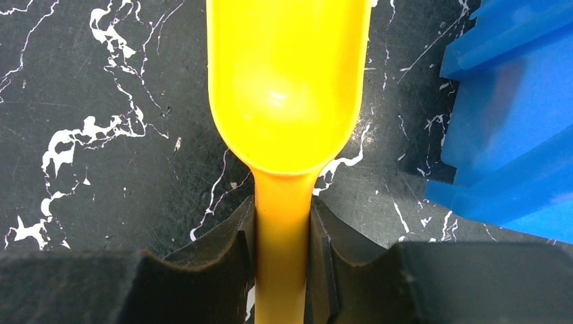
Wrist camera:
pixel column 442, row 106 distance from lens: 14.7 centimeters
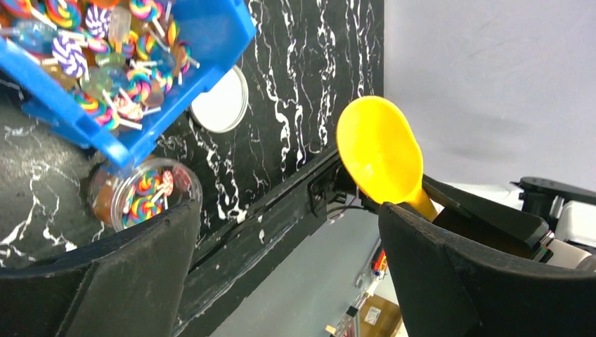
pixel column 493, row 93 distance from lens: 63.7 centimeters
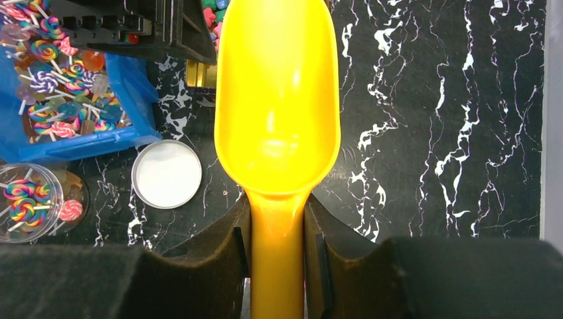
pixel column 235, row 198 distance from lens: 36.3 centimeters
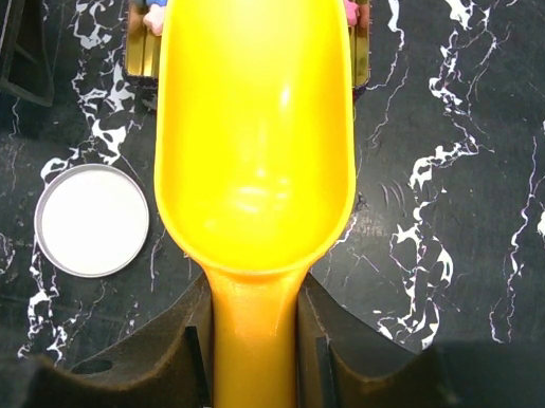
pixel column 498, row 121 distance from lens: 37.7 centimeters
